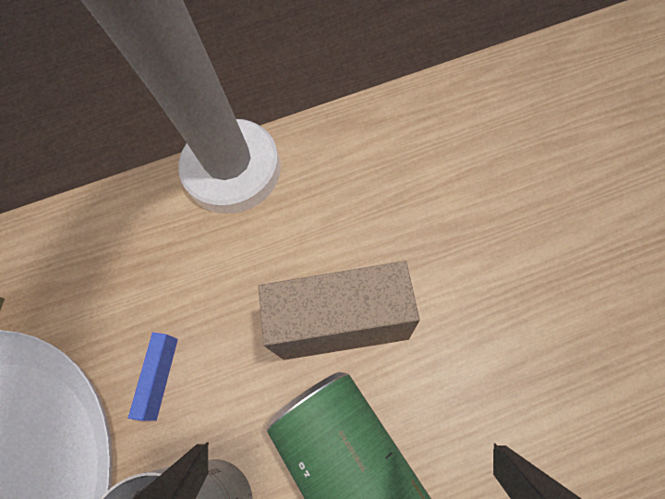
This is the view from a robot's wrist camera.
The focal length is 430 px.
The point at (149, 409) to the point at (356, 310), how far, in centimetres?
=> about 17.3 centimeters
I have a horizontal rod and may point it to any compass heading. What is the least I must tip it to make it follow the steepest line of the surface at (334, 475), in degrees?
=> about 11°
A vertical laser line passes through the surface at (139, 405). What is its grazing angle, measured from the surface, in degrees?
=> about 89°
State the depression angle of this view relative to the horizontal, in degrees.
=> about 69°
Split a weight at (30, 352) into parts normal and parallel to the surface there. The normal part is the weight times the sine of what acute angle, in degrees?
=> about 50°
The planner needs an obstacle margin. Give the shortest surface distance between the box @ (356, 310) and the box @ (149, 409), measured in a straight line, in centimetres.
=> about 8.3 centimeters
